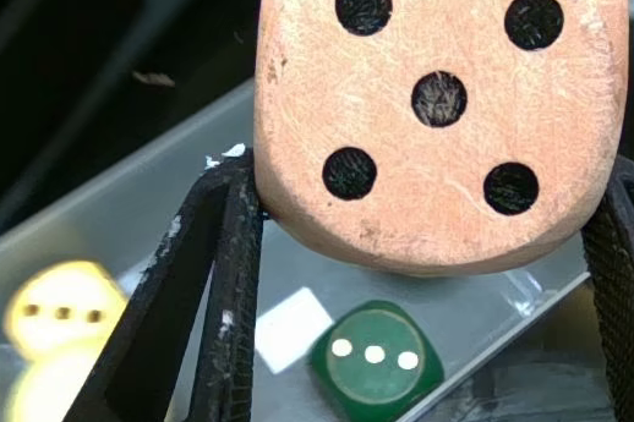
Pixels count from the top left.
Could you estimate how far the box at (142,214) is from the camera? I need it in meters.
0.396 meters
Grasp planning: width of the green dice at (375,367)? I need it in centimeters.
5.0 centimeters
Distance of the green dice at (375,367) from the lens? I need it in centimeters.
34.7 centimeters
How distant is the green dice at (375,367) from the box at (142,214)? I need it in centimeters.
14.0 centimeters
